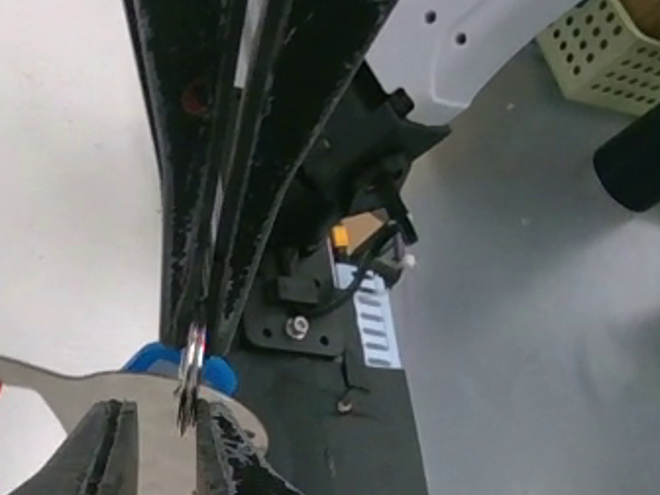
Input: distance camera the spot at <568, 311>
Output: Its depth is about 685 millimeters.
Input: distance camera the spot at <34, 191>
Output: Its depth is about 476 millimeters.
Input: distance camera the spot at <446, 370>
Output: Its depth is about 586 millimeters.
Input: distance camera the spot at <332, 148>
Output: Its depth is about 472 millimeters.
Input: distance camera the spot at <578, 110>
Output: Its depth is about 840 millimeters.
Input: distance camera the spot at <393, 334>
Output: Its depth is about 573 millimeters.
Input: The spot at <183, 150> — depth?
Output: That's 136 millimeters.
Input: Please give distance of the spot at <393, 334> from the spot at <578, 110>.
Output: Approximately 369 millimeters.
